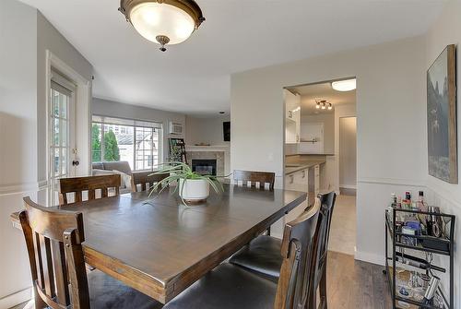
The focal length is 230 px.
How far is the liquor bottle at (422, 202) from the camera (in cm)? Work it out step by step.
Edges: (419, 190), (423, 210)
Physical size ≈ 16.6 cm
Size in the image = √((423 - 419)² + (210 - 190)²) = 20 px
Distance = focal length × physical size / size in the image = 230 × 16.6 / 20 = 190.9 cm
